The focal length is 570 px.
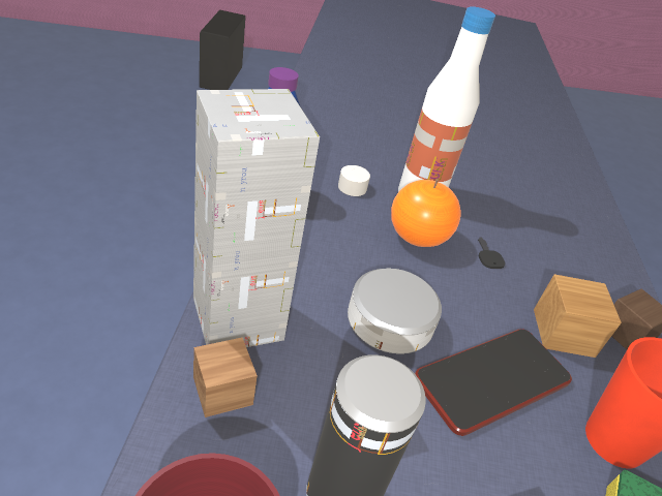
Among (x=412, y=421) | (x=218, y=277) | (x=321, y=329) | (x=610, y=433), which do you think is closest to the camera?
(x=412, y=421)

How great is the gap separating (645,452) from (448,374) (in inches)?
6.39

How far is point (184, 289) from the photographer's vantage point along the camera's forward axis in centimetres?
171.6

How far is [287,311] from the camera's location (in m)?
0.49

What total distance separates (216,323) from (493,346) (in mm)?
261

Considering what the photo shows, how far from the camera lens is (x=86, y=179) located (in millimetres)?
2035

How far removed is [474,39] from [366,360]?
396mm

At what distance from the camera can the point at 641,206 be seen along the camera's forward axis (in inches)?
100.37

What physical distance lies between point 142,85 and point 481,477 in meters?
2.56

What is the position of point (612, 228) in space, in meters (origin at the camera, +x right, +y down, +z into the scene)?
(0.369, -0.025, 0.748)

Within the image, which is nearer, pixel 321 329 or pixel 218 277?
pixel 218 277

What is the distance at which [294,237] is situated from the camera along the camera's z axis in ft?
1.42

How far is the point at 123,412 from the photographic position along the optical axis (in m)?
1.38

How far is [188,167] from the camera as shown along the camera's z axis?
7.191 ft

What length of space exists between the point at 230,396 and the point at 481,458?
207 mm

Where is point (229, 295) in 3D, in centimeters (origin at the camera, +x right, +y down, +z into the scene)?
(-8.0, 3.7, 45.0)

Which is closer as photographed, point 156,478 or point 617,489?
point 156,478

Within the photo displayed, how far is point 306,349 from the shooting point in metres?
0.51

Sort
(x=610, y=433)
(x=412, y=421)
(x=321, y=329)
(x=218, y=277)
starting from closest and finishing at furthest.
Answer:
(x=412, y=421), (x=218, y=277), (x=610, y=433), (x=321, y=329)

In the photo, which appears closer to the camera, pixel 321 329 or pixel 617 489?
pixel 617 489

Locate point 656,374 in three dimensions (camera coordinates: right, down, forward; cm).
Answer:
(27.0, 10.5, 47.4)

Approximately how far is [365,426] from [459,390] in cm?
20.7

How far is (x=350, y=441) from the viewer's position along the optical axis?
328mm
